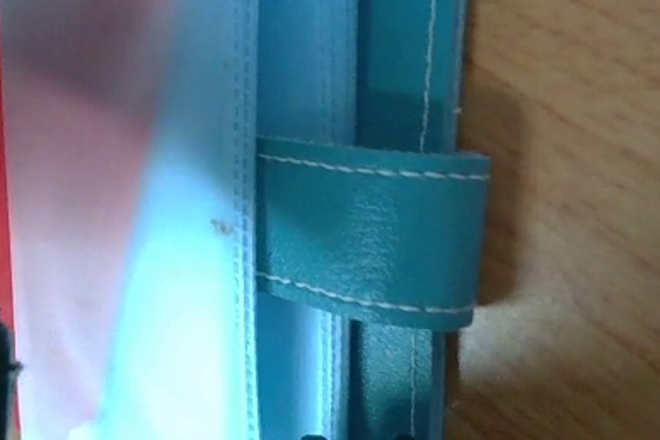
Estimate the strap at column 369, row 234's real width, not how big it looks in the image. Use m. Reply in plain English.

For the strap at column 369, row 234, the width is 0.021 m.

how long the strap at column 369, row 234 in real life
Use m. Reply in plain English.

The true length of the strap at column 369, row 234, not its pixel size, is 0.029 m.

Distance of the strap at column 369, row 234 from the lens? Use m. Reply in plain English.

The distance between the camera and the strap at column 369, row 234 comes out to 0.081 m.

